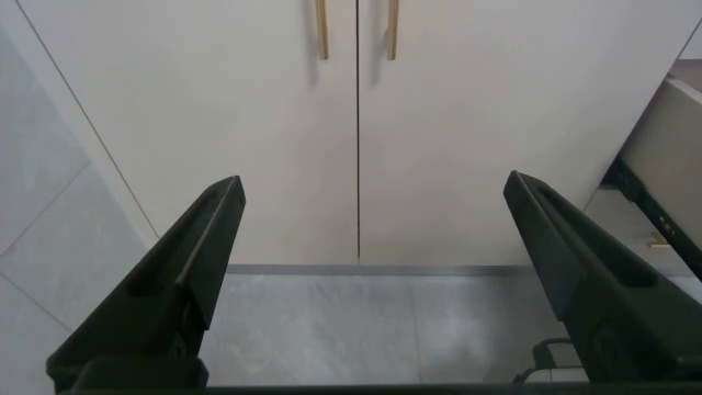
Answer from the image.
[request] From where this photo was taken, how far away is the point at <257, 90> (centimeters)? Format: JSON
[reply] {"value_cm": 43.5}
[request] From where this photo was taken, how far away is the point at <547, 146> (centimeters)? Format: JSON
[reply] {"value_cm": 49.6}
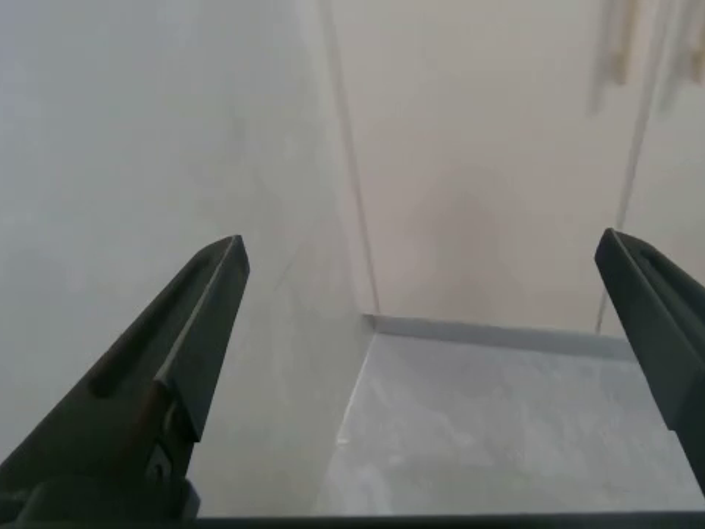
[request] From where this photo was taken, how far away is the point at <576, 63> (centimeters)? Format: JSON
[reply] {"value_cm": 52.2}
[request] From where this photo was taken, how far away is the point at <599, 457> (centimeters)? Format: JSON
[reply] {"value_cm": 70.5}
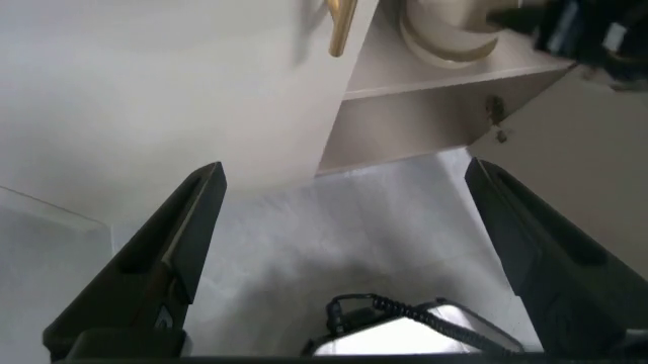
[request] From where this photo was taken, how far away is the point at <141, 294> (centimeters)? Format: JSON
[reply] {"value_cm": 7.6}
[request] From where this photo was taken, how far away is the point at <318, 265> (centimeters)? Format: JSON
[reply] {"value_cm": 70.6}
